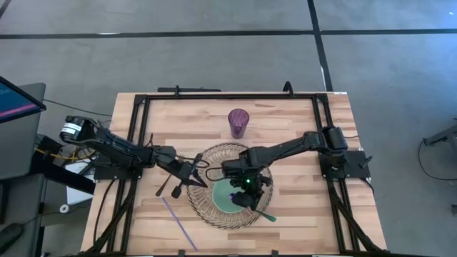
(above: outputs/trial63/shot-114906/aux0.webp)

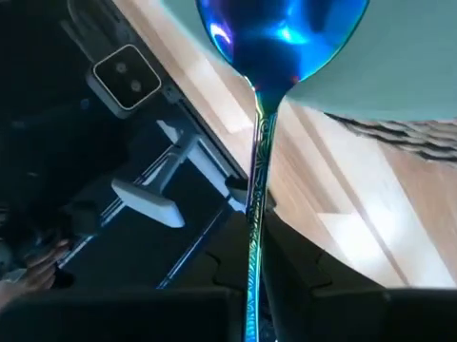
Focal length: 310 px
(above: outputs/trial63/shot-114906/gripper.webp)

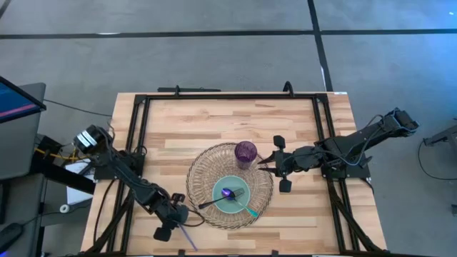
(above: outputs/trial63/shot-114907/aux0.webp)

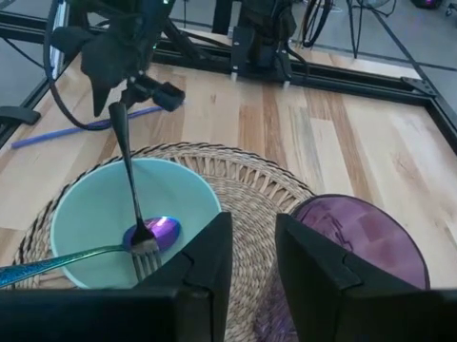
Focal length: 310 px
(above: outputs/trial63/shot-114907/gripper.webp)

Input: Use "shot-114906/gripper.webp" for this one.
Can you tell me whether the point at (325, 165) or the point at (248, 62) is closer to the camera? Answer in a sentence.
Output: Between the point at (325, 165) and the point at (248, 62), the one that comes first in depth is the point at (248, 62).
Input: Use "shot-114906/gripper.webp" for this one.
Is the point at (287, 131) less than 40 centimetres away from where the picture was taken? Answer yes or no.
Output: Yes
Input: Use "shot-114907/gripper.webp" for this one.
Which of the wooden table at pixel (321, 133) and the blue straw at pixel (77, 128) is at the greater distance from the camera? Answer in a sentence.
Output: Looking at the wooden table at pixel (321, 133) and the blue straw at pixel (77, 128), the one further back is the wooden table.
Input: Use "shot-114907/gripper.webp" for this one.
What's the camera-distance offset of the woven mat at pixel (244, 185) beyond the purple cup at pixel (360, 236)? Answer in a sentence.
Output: Behind the purple cup at pixel (360, 236), at a greater camera distance, sits the woven mat at pixel (244, 185), by 20.8 centimetres.
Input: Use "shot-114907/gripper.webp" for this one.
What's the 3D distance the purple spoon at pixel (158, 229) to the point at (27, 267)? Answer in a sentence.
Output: Taking depth into account, the purple spoon at pixel (158, 229) and the point at (27, 267) are 12.8 centimetres apart.
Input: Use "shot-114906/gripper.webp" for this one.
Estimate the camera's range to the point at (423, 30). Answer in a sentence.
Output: The z-distance from the camera to the point at (423, 30) is 8.4 centimetres.
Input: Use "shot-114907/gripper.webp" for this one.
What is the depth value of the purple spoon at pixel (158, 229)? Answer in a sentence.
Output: Measured from the camera, the purple spoon at pixel (158, 229) is 32.0 centimetres away.
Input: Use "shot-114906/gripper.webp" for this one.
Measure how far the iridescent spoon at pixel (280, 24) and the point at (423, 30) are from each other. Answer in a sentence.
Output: In the real scene, the iridescent spoon at pixel (280, 24) and the point at (423, 30) are separated by 4.0 centimetres, point to point.
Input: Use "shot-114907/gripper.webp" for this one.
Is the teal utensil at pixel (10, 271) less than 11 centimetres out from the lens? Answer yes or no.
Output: No
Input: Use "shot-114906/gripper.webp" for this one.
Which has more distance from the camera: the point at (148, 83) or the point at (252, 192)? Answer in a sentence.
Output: Of the pair the point at (252, 192) and the point at (148, 83), the one farther out is the point at (148, 83).
